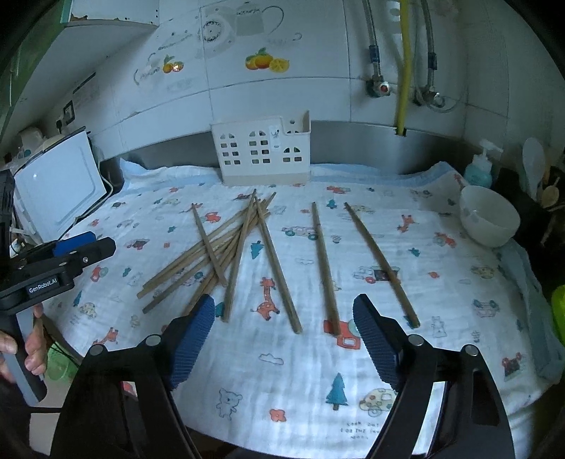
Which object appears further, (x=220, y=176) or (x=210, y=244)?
(x=220, y=176)

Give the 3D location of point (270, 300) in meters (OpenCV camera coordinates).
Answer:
(-0.012, 0.063, 0.222)

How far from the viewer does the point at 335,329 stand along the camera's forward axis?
0.19 metres

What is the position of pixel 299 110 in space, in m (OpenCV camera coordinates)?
(0.042, -0.297, 0.434)

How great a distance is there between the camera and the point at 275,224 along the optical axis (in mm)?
325

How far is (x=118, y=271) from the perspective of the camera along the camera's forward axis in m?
0.27

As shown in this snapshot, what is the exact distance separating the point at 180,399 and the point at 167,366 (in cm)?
13.2

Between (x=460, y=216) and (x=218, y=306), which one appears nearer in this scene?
(x=218, y=306)

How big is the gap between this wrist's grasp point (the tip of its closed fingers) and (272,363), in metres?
0.08

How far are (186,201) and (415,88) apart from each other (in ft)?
1.89

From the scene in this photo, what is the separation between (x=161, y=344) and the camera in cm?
6.5

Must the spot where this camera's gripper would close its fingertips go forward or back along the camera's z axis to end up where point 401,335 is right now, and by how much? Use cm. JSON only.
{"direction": "back", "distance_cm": 5.9}

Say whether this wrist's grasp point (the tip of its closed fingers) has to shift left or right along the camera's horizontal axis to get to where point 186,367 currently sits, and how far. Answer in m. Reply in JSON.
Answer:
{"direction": "left", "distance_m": 0.038}

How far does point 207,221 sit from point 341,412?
0.33m

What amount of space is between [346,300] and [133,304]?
0.26 metres

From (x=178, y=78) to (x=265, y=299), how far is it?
55.7 centimetres

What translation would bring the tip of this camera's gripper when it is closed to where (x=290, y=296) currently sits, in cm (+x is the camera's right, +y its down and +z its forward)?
(0.8, 2.2, 9.1)

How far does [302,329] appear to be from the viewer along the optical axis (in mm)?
193

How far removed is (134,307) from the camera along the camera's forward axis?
0.716 ft

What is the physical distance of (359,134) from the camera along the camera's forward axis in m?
0.43

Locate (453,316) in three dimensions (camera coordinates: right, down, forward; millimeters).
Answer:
(189, 84, 172)

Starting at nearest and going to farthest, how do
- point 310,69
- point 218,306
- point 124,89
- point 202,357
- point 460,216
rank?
point 202,357 → point 218,306 → point 460,216 → point 310,69 → point 124,89

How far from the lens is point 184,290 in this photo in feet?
0.78

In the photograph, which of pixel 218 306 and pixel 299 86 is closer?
pixel 218 306

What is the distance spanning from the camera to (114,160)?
536mm

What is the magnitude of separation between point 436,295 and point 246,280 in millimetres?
223

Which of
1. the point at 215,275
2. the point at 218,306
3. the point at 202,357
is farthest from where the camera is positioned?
the point at 215,275
